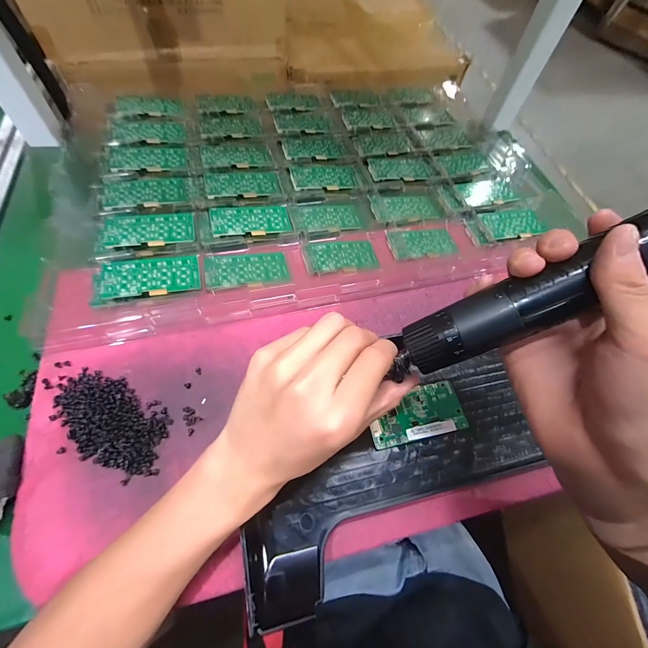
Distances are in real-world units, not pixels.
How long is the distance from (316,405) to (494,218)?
41.2 cm

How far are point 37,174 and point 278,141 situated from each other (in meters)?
0.333

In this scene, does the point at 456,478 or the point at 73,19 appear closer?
the point at 456,478

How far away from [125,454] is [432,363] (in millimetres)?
263

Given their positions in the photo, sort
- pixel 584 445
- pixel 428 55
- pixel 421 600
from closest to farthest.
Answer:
1. pixel 584 445
2. pixel 421 600
3. pixel 428 55

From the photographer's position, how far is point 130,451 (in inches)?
10.85

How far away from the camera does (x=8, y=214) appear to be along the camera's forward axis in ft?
1.334

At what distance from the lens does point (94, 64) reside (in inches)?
28.38

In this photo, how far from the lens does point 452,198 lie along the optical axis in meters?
0.469

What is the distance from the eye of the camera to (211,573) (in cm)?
24.7

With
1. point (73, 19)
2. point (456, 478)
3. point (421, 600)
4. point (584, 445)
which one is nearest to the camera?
point (584, 445)

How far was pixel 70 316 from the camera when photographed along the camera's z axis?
33.1 centimetres

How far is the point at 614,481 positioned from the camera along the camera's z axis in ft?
0.531

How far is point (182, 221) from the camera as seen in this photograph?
392 millimetres

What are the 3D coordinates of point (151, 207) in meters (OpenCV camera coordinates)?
(-0.213, -0.143, 0.397)

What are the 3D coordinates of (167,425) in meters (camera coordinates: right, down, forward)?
(-0.143, 0.093, 0.294)

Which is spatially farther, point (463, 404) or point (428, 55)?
point (428, 55)

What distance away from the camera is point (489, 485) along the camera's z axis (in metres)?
0.291

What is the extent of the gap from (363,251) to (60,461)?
37.3cm

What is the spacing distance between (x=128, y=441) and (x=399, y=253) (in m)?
0.354

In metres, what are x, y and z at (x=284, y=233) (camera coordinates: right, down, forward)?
(-0.049, -0.111, 0.397)

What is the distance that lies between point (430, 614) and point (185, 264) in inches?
18.56

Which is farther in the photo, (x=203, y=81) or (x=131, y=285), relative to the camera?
(x=203, y=81)
